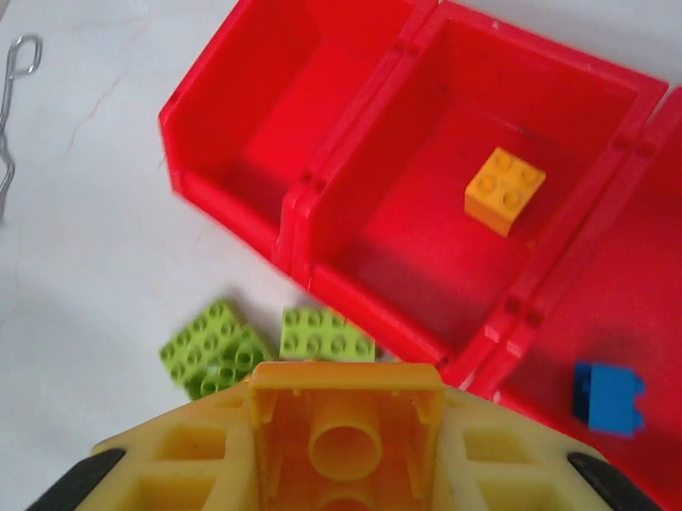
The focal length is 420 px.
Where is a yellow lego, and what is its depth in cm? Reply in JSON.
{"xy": [505, 183], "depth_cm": 23.6}
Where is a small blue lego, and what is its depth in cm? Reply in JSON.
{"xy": [604, 389], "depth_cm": 20.8}
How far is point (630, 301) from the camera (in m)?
0.238
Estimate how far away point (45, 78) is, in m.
0.429
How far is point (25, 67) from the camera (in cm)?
44.1
